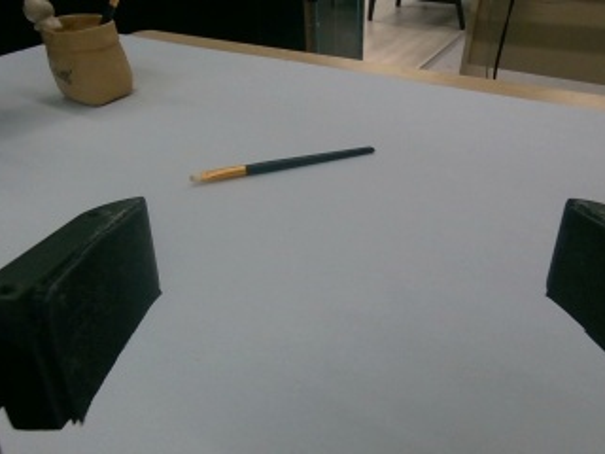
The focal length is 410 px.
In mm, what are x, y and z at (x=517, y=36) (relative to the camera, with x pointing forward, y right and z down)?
(1366, 742, -658)

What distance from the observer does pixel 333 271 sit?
0.242 meters

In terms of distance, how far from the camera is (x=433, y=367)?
188 millimetres

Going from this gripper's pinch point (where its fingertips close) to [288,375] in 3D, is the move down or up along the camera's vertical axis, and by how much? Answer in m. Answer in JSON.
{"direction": "down", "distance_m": 0.063}

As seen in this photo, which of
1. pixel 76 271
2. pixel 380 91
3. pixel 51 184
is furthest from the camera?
pixel 380 91

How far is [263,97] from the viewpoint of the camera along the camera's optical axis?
454 mm

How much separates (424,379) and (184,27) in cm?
165.5

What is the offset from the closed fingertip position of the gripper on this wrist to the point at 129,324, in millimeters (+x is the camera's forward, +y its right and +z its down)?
(-27, -51, 13)

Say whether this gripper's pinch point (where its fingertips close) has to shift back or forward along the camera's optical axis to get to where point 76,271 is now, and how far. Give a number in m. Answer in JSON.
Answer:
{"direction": "back", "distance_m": 0.044}

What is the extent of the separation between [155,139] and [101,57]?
0.125 meters

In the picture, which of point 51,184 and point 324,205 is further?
point 51,184

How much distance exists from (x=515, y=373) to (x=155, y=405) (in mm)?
163

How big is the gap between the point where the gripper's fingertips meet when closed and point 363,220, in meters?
0.168

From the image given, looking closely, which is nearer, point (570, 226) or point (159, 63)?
point (570, 226)

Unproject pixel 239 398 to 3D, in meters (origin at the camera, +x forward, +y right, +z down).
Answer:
(0.187, -0.028, 0.077)

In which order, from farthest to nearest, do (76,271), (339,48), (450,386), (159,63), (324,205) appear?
(339,48) → (159,63) → (324,205) → (450,386) → (76,271)

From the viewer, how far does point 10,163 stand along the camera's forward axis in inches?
14.68

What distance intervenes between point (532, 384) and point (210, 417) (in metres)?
0.143

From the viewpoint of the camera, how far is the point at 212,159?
14.00 inches

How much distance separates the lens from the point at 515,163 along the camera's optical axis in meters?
0.317

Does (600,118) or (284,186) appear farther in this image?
(600,118)

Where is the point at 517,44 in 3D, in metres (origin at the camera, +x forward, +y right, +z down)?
(1.378, 0.749, -0.638)

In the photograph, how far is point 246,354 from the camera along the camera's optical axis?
20.4 centimetres

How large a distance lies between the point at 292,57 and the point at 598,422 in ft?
1.903

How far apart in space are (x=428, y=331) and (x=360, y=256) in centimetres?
6.5

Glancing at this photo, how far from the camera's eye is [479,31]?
4.706 feet

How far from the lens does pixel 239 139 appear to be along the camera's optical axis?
0.381m
